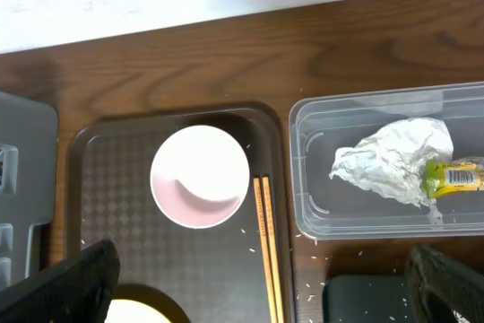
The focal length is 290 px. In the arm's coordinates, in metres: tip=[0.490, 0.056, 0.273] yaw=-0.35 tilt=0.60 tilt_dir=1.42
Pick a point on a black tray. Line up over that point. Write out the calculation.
Black tray: pixel (200, 265)
Going straight down, the gripper lands at: (288, 222)
Error right in the image ≈ -0.114 m
Error up in the image ≈ -0.054 m
Image right, in the arm's axes = (cos(yaw), sin(yaw)) = (cos(-0.35), sin(-0.35)) = (0.939, -0.343)
Image up, in the arm's axes = (-sin(yaw), cos(yaw)) = (0.343, 0.939)
Move = error right * image right + error up * image up = -0.114 * (0.939, -0.343) + (-0.054) * (0.343, 0.939) = (-0.126, -0.012) m
Target = tip + move = (0.490, 0.056) + (-0.126, -0.012) = (0.364, 0.044) m
Length of the move = sqrt((-0.126)^2 + (-0.012)^2) = 0.127 m
Lined up already (within 0.02 m)? 0.127 >= 0.02, so no
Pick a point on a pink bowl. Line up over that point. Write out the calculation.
Pink bowl: pixel (200, 166)
Going straight down, the gripper lands at: (288, 222)
Error right in the image ≈ -0.116 m
Error up in the image ≈ 0.072 m
Image right, in the arm's axes = (cos(yaw), sin(yaw)) = (cos(-0.35), sin(-0.35)) = (0.939, -0.343)
Image up, in the arm's axes = (-sin(yaw), cos(yaw)) = (0.343, 0.939)
Move = error right * image right + error up * image up = -0.116 * (0.939, -0.343) + 0.072 * (0.343, 0.939) = (-0.084, 0.107) m
Target = tip + move = (0.490, 0.056) + (-0.084, 0.107) = (0.406, 0.163) m
Length of the move = sqrt((-0.084)^2 + 0.107^2) = 0.136 m
Lined up already (within 0.02 m)? 0.136 >= 0.02, so no
